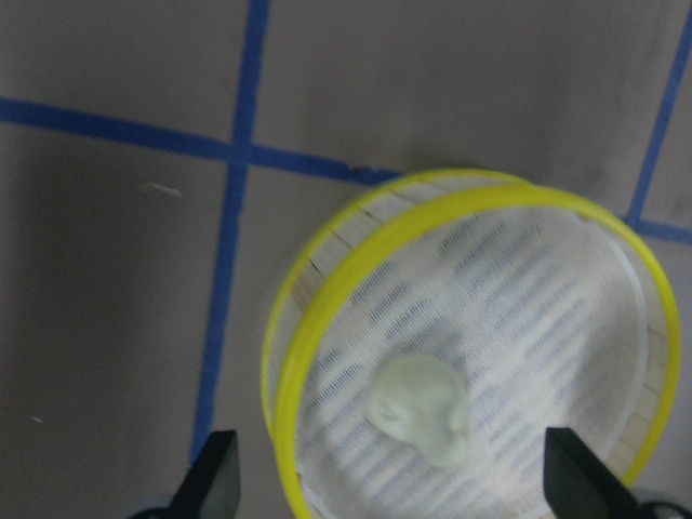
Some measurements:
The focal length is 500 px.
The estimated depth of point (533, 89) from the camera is 27.6 cm.
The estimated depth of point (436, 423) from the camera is 28.6 cm.
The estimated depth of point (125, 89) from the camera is 22.4 cm.
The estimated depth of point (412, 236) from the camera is 20.8 cm.
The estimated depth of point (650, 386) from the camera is 28.3 cm.
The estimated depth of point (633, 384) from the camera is 29.2 cm.
